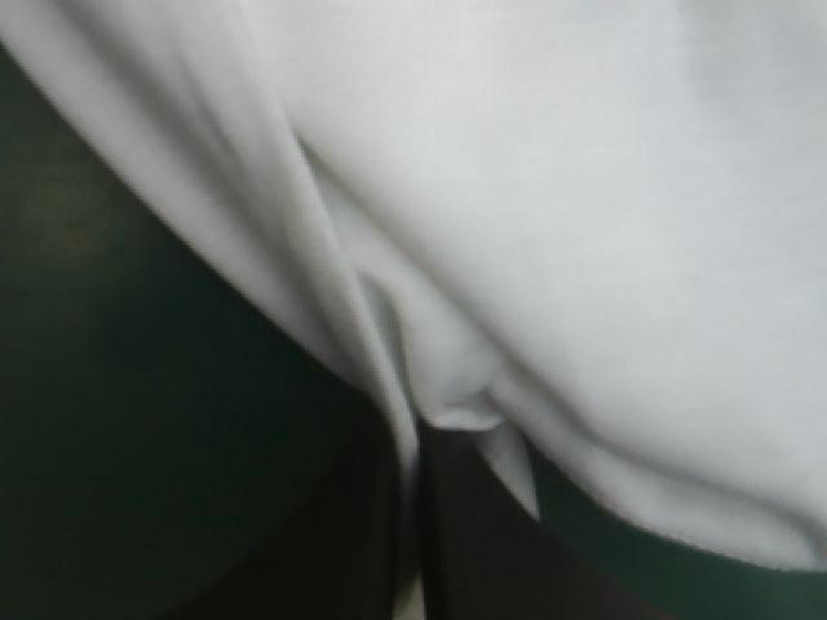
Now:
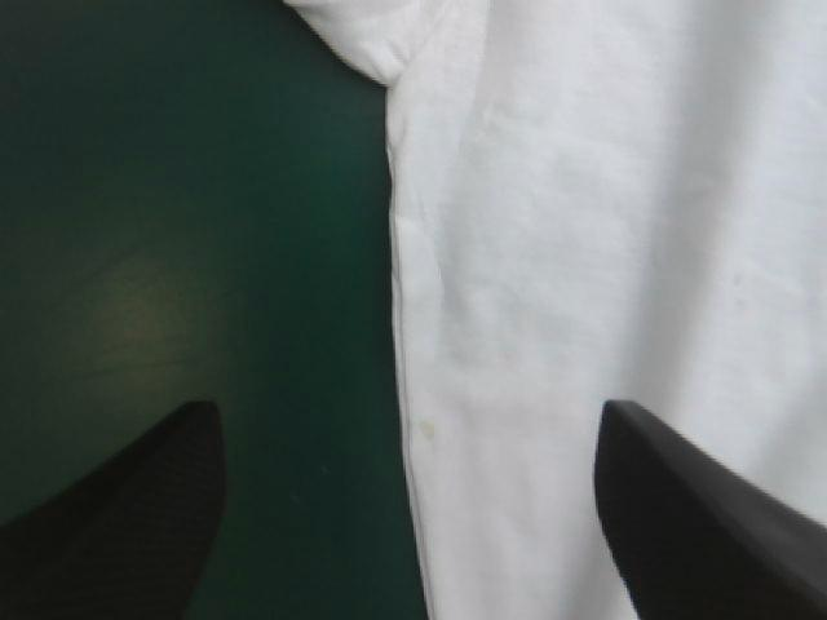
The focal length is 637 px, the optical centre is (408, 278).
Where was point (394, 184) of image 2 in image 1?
out of view
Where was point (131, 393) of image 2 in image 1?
out of view
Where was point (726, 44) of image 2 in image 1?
out of view
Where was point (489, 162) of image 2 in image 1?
out of view
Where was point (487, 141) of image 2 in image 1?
out of view
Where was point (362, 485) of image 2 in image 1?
out of view
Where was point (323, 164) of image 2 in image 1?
out of view
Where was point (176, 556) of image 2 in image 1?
on the gripper
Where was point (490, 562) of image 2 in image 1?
out of view
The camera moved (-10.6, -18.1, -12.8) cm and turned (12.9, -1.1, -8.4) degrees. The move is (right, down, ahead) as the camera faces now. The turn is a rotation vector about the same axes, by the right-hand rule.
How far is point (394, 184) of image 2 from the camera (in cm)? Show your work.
Same point in image 1: out of view, so can't triangulate
Estimated depth ≈ 18.5 cm
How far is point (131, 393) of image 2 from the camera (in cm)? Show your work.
Same point in image 1: out of view, so can't triangulate
Estimated depth ≈ 19.7 cm
